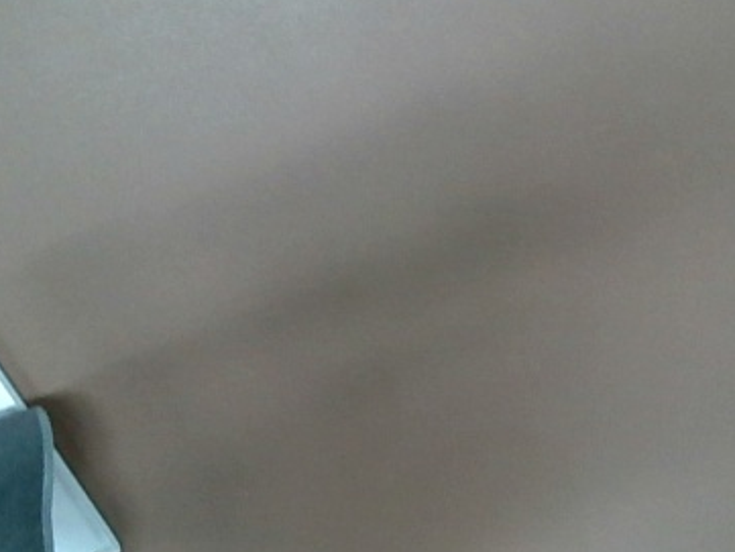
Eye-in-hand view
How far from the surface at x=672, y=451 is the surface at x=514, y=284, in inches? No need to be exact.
about 7 inches

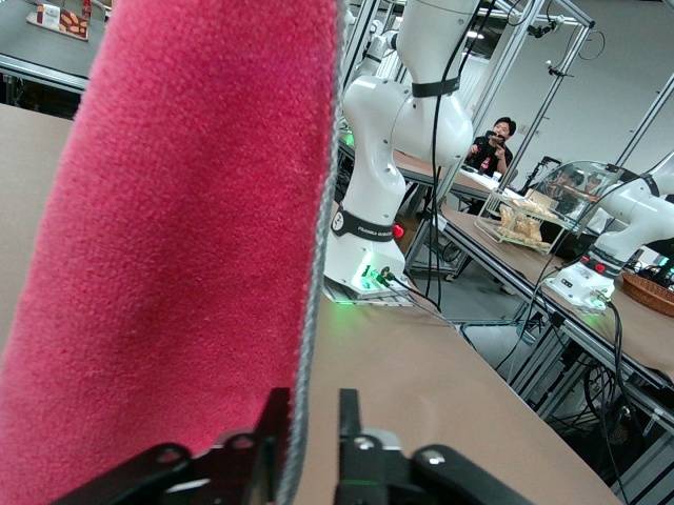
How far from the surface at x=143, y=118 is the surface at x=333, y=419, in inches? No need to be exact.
about 19 inches

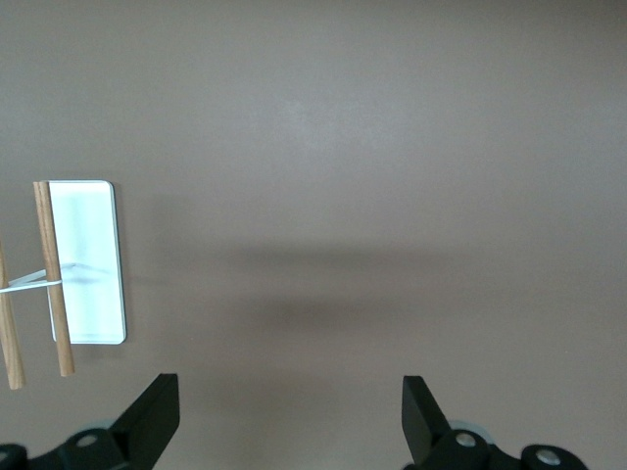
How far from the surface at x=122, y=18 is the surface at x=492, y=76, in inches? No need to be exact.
about 19 inches

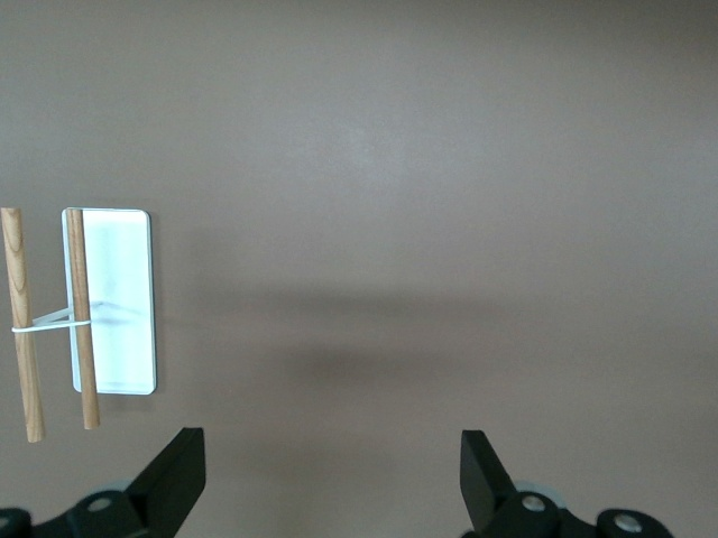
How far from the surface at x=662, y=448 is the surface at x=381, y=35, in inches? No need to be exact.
about 25 inches

